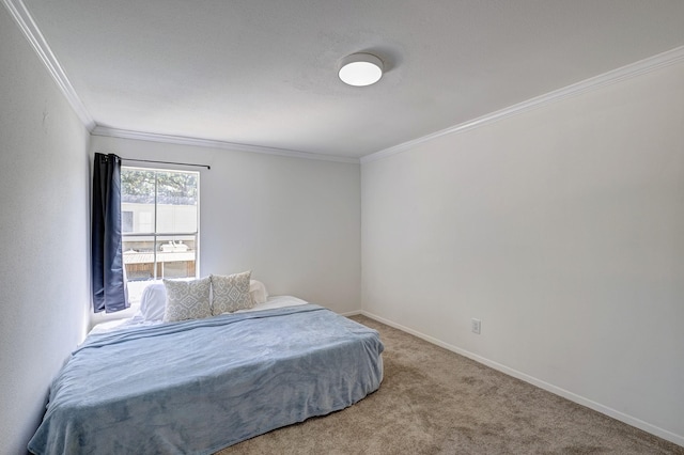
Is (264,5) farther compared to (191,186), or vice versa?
(191,186)

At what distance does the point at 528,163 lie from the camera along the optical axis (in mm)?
2742

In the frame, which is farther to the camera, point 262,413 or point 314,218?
point 314,218

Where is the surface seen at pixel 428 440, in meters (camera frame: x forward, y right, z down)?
(2.03, 0.53, 1.31)

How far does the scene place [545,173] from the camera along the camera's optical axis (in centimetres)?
262

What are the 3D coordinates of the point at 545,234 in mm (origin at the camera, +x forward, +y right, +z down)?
(2629, 1618, 55)

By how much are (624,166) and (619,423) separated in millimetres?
1688

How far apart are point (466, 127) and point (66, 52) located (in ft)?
10.1

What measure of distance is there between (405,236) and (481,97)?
187 cm

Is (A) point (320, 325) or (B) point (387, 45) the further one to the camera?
(A) point (320, 325)

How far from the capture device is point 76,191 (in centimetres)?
266

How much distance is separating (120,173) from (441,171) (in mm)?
3289

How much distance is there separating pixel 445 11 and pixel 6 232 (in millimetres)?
2204

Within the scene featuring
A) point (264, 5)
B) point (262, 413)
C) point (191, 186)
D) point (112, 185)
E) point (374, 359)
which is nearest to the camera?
point (264, 5)

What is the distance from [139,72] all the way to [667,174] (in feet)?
10.9

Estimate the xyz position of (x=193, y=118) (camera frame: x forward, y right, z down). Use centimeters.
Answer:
(297, -133, -98)

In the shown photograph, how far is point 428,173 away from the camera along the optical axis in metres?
3.71

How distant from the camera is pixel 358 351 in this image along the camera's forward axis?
2561 mm

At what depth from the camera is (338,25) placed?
163 centimetres

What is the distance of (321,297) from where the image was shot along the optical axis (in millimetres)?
4523

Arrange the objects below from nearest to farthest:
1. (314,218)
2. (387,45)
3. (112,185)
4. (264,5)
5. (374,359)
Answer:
(264,5)
(387,45)
(374,359)
(112,185)
(314,218)

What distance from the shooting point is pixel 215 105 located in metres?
2.67

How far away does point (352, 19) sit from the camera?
5.20ft
